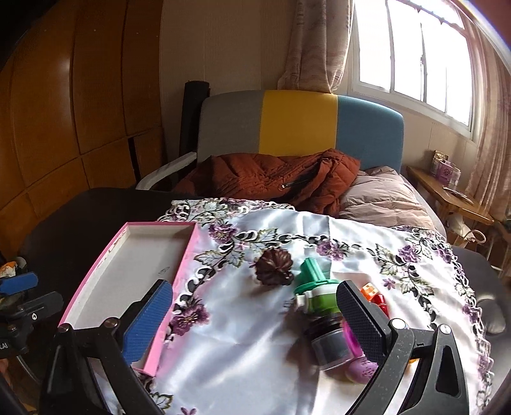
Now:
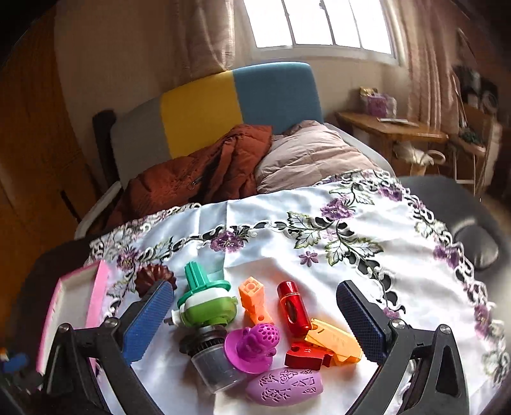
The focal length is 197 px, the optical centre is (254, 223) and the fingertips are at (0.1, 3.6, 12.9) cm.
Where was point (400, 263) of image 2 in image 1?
[442, 307]
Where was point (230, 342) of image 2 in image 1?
[346, 329]
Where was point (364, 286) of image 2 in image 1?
[421, 314]
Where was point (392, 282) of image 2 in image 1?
[436, 318]
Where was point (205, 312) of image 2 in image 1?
[333, 301]
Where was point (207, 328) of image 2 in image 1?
[334, 314]
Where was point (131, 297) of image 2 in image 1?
[233, 270]
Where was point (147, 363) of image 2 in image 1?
[250, 339]
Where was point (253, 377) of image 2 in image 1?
[355, 359]
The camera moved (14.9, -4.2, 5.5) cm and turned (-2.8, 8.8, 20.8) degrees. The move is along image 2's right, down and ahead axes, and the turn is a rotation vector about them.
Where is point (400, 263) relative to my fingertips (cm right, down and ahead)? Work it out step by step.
In image 1: (442, 307)
Lens distortion: too large to triangulate
Estimated depth ~ 22.6 cm
Right of the camera ~ 21.4 cm
Down from the camera ~ 6.0 cm
Offset = (right, down, depth) - fingertips = (21.4, 6.0, 22.6) - (0.1, 3.6, 12.9) = (21.3, 2.4, 9.7) cm
Would closing now pinch that exact spot? no
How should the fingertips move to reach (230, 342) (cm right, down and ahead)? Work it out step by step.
In image 1: (346, 329)
Lens distortion: too large to triangulate
Estimated depth ~ 17.4 cm
Right of the camera ~ -2.5 cm
Down from the camera ~ 12.3 cm
Offset = (right, down, depth) - fingertips = (-2.5, 12.3, 17.4) - (0.1, 3.6, 12.9) = (-2.6, 8.7, 4.5) cm
Would closing now pinch that exact spot? no
